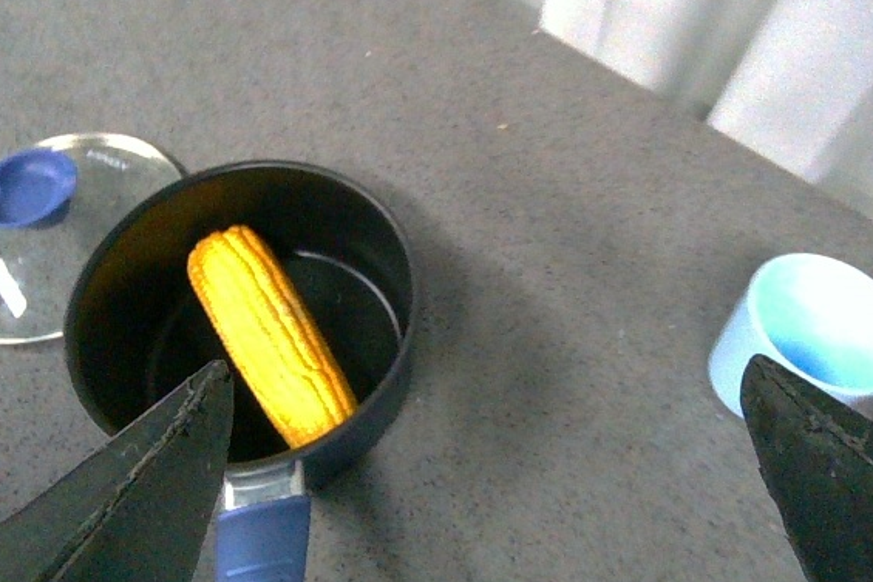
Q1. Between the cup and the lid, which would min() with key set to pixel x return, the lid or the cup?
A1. the lid

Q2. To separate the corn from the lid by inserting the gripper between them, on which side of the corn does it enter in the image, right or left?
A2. left

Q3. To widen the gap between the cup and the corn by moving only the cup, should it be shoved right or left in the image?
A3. right

